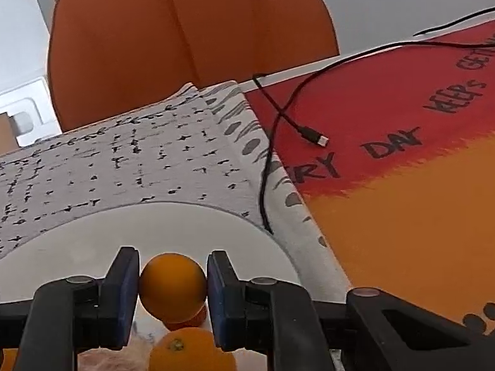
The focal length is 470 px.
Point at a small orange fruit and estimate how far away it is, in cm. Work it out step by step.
Pixel: (171, 283)
Edge pixels: (172, 253), (172, 323)
Span in the image = 323 − 253 = 70 px
Real span ≈ 1.9 cm
Depth = focal length × real span ÷ span in the image = 470 × 1.9 ÷ 70 = 12.8 cm
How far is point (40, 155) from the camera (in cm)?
51.5
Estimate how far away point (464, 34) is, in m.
0.493
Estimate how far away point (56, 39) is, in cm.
71.6
